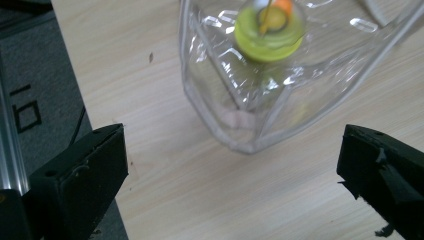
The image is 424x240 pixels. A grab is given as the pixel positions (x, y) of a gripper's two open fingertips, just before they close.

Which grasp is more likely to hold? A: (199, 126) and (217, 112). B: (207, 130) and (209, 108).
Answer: A

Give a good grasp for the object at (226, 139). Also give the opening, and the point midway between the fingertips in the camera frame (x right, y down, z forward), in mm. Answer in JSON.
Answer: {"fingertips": [[182, 103], [202, 91]], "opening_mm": 27, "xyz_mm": [-23, -26, 251]}

